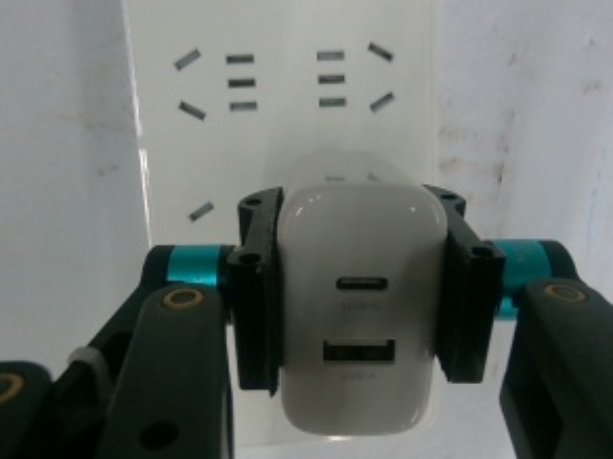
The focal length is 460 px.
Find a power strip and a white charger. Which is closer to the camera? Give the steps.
Power strip: at (171, 135), depth ≈ 12.6 cm
White charger: at (355, 315), depth ≈ 9.4 cm
Comparison: 9.4 < 12.6
Answer: white charger
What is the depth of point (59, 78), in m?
0.15
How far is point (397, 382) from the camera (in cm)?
9.8
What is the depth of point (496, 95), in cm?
16.0
